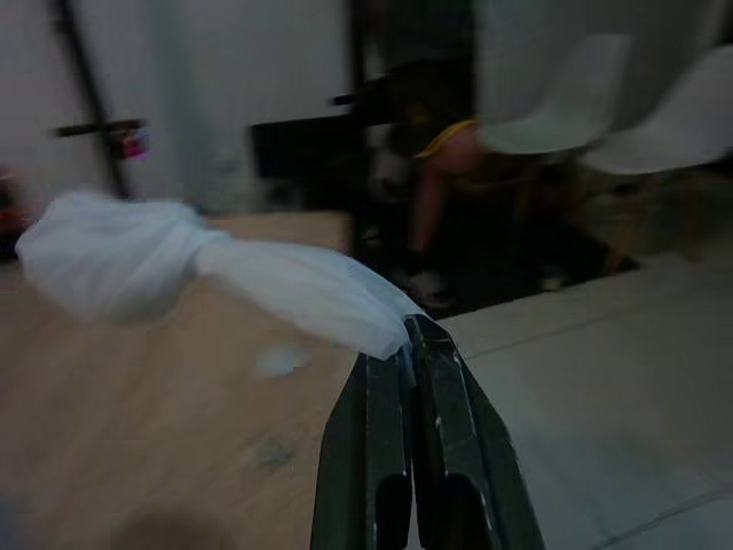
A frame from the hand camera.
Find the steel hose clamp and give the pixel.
Not in this picture.

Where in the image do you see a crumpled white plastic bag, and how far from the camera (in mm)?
column 173, row 269, 127 millimetres

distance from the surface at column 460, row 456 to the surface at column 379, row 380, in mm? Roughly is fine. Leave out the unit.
19

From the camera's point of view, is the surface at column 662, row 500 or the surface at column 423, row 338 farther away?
surface at column 662, row 500

